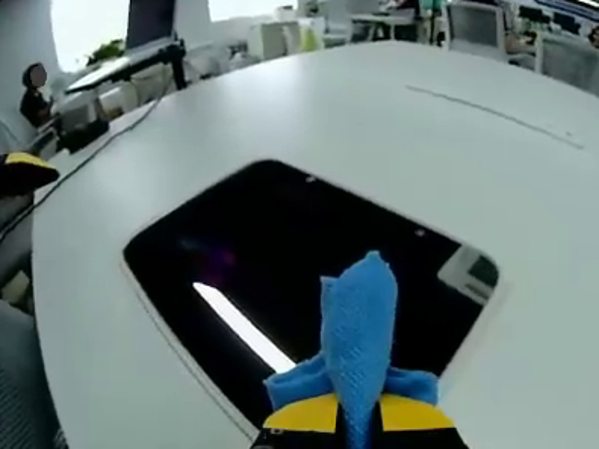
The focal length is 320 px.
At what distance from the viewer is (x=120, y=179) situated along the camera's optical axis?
0.343 meters

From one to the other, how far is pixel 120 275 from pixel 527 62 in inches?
97.10

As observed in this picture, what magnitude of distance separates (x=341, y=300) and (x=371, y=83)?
1.608 ft

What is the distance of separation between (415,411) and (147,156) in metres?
0.408

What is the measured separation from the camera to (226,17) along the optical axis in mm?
4023

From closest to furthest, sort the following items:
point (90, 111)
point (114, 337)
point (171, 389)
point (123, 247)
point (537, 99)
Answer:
point (171, 389)
point (114, 337)
point (123, 247)
point (537, 99)
point (90, 111)

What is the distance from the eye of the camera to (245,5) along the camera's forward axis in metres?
4.056

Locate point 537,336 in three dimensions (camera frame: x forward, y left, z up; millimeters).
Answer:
(131, -129, -59)

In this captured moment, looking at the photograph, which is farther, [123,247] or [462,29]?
[462,29]

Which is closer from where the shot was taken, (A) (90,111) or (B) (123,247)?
(B) (123,247)

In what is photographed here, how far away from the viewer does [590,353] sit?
0.112 metres

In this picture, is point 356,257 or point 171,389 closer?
point 171,389

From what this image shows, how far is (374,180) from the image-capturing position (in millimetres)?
263

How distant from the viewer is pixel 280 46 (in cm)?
401.7

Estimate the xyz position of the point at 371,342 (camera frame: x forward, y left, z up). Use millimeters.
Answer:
(109, -26, -43)

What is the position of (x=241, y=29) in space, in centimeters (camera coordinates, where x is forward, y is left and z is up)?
(419.8, 97.3, 298.7)

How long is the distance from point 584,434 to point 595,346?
2.25 inches

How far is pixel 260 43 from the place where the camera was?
3922mm

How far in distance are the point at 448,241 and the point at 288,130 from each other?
0.241m

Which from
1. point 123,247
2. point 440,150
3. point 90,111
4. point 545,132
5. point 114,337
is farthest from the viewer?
point 90,111

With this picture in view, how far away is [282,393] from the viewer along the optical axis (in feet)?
0.389

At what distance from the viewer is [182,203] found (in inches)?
10.79

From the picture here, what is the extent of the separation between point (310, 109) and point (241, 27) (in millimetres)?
4816
